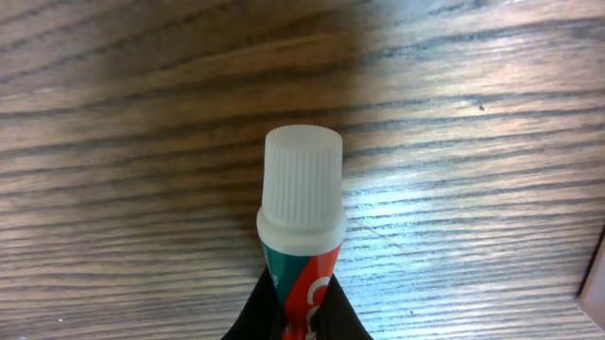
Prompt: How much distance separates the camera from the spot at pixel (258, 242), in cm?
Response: roughly 9.3 centimetres

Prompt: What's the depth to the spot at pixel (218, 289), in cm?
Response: roughly 10.2 centimetres

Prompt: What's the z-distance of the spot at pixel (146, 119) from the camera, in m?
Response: roughly 0.076 metres

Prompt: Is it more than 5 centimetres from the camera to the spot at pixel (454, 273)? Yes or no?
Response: yes

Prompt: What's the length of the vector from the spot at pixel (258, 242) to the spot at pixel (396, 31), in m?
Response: roughly 0.067 metres

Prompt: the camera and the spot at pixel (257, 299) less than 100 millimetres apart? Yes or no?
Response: yes

